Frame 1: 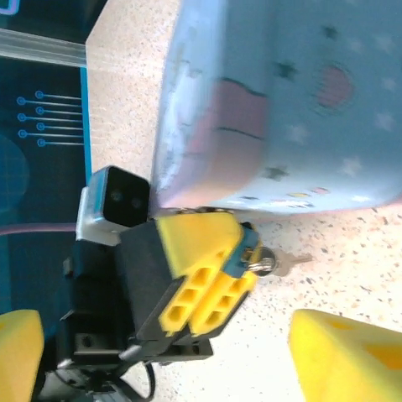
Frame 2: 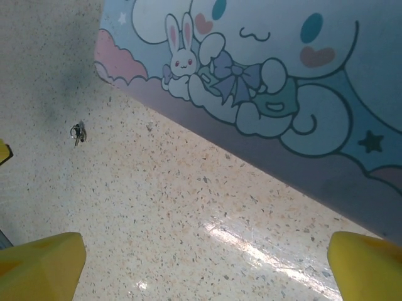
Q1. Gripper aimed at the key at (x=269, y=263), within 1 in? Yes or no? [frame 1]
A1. no

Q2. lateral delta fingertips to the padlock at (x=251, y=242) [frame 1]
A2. right by 1.7 in

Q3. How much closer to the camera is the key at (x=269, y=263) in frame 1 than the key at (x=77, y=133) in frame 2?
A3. 4.8 in

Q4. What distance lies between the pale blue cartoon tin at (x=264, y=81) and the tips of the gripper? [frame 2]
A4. 2.5 in

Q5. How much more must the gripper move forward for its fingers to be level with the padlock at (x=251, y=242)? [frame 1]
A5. 2.6 in

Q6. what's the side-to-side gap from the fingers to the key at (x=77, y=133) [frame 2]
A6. left by 5.8 in

